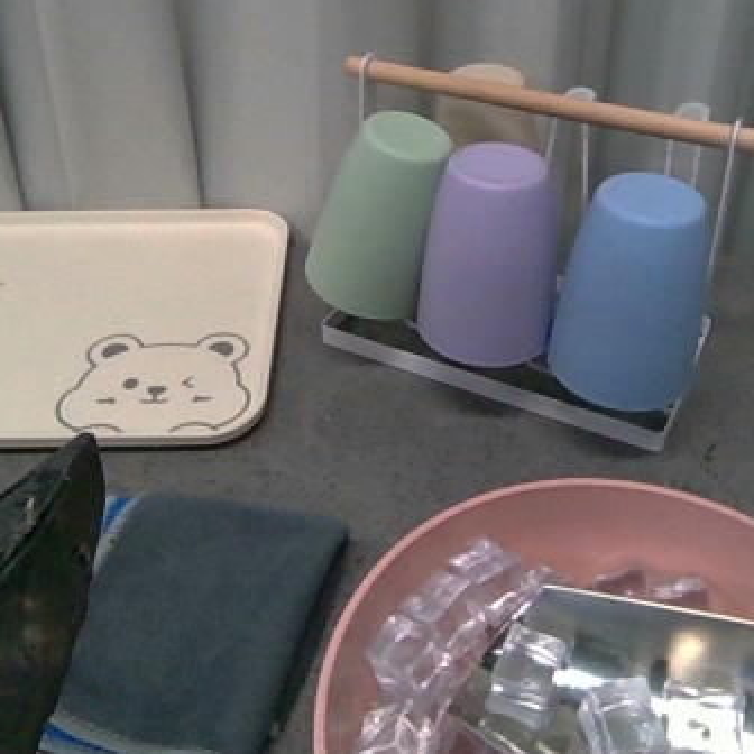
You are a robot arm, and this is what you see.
[request] What is the lateral distance, with direction, from the gripper tips to the pink bowl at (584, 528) in mm? Just the number. Count left as positive.
[reply] -74
[request] Along the gripper's forward direction, how far do the fingertips have left to the pink bowl in mm? Just the number.
[reply] 180
[request] From what the wrist cam shows, up or down to be dead-on the pink bowl?
[reply] down
